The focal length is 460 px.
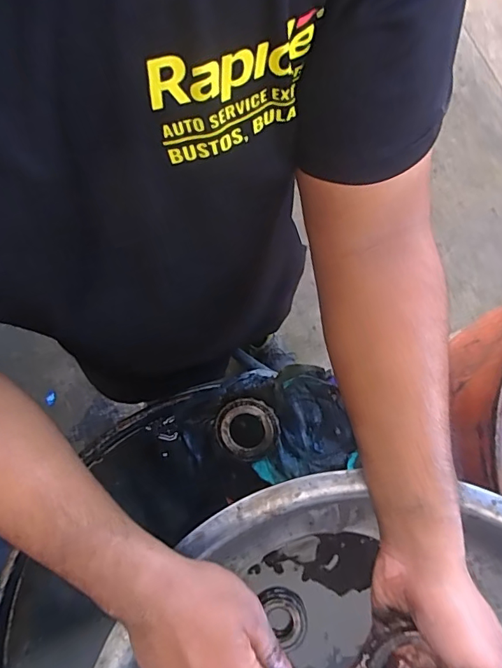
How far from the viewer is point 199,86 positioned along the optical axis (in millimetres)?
203

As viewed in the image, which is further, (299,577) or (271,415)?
(299,577)

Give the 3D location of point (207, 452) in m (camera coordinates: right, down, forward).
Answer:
(-0.051, 0.137, 0.537)

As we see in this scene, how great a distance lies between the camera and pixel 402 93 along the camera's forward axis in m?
0.213

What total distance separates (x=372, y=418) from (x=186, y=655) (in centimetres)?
20.2

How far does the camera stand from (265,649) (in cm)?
32.9

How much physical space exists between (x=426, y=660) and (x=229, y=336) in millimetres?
324

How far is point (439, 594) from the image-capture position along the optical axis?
0.316 meters

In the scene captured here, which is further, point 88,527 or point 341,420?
point 341,420

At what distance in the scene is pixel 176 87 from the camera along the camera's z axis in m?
0.202

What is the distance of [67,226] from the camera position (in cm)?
24.7

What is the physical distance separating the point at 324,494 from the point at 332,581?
0.987 feet

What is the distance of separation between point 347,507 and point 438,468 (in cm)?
17.9

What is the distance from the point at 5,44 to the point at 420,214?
260 millimetres

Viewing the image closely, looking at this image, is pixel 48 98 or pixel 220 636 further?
pixel 220 636

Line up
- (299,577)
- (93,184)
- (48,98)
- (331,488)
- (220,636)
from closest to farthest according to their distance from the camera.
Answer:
(48,98)
(93,184)
(220,636)
(331,488)
(299,577)

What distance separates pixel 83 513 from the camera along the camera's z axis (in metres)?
0.322

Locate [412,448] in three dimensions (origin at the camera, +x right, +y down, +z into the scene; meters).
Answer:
(0.115, 0.081, 0.330)

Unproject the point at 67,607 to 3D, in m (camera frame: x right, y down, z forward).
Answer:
(-0.217, 0.324, 0.549)

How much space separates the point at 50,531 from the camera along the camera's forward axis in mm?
314

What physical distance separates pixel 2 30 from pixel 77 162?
0.059 m

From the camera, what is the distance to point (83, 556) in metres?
0.312

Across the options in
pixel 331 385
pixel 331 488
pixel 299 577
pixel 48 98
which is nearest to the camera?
pixel 48 98
